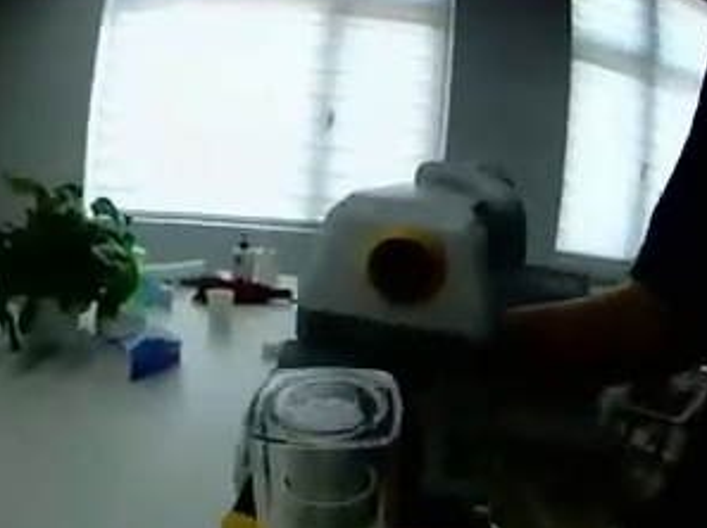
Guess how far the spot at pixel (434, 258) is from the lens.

About 0.17 m.

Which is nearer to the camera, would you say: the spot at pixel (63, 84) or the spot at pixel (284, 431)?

The spot at pixel (284, 431).

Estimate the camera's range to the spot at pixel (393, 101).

About 2.39 m.

